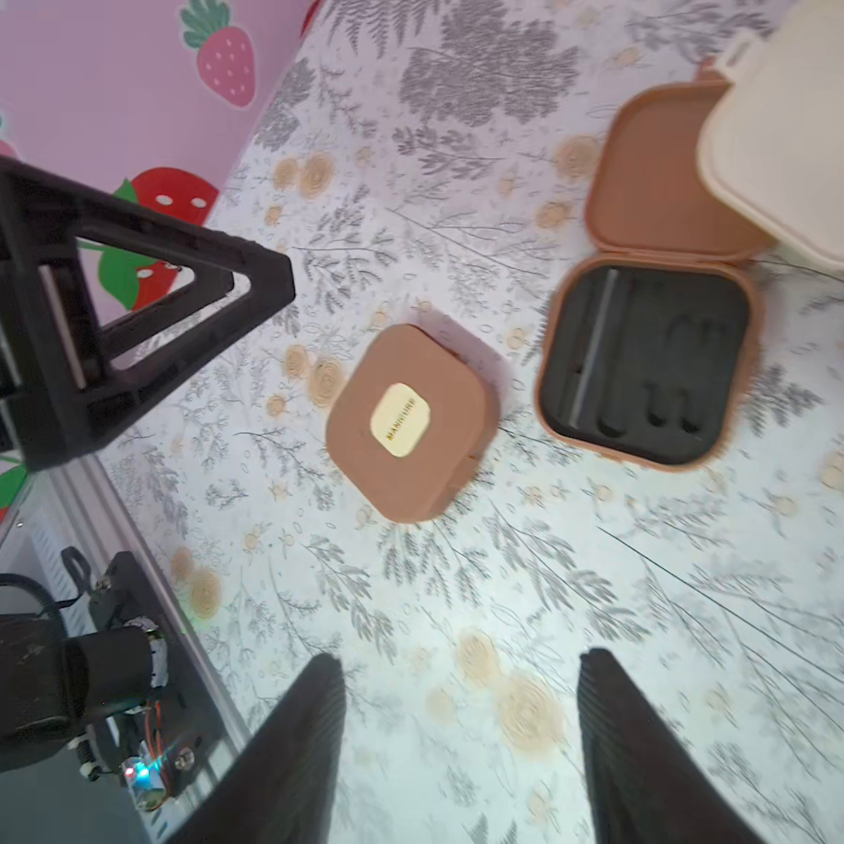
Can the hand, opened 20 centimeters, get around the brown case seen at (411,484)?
Yes.

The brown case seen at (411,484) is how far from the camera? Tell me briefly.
It's about 30.6 centimeters away.

